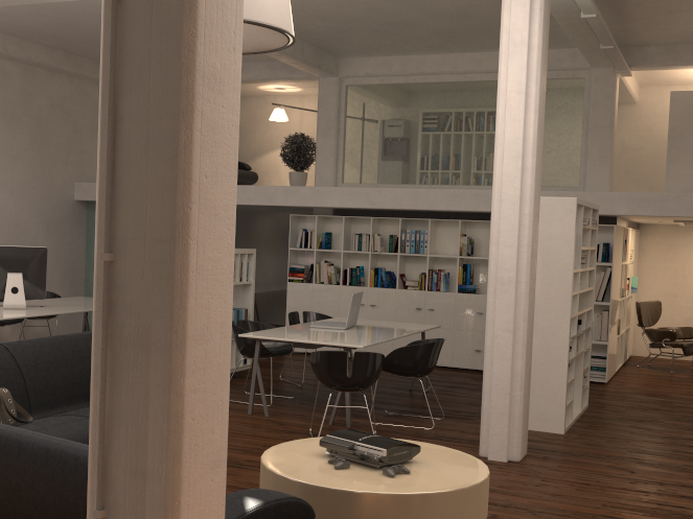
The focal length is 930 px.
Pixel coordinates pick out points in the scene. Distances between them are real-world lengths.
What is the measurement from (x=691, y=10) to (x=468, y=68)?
13.5 ft

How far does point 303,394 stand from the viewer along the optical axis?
491 inches

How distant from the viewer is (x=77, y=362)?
8.47 metres

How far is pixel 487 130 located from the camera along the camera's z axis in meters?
15.9

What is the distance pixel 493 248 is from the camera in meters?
9.28

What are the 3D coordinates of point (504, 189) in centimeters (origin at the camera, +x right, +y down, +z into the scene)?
(154, -68, 917)

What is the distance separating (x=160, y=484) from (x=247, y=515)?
1.32 m

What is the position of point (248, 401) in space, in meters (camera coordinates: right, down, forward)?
(-1.25, 1.81, 11.74)

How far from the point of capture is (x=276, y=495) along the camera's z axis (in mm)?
4800

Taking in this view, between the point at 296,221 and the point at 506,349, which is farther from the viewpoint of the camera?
the point at 296,221

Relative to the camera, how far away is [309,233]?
651 inches

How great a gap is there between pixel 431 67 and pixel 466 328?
14.9 feet

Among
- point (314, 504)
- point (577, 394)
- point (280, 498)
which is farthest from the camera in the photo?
point (577, 394)

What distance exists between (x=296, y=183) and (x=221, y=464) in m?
14.3

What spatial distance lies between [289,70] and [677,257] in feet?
27.4

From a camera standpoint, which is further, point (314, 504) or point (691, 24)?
point (691, 24)

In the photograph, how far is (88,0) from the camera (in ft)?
42.6

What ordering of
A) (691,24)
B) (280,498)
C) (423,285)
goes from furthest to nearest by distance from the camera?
1. (423,285)
2. (691,24)
3. (280,498)

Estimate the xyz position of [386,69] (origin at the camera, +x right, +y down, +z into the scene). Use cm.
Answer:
(69, -334, 1640)

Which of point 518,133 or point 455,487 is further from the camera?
point 518,133

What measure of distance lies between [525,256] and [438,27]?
5.97 meters

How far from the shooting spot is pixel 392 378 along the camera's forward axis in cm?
1423

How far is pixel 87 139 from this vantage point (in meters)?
18.2
